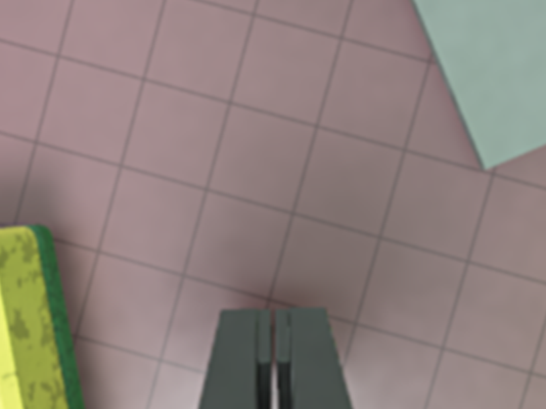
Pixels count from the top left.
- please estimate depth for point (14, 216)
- Estimated at 110 mm.
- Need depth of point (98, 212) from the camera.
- 109 mm.
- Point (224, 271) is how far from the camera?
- Estimated at 108 mm.
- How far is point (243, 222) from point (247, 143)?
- ~17 mm
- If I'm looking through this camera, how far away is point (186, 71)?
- Depth: 107 mm.
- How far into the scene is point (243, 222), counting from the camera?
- Maybe 107 mm.
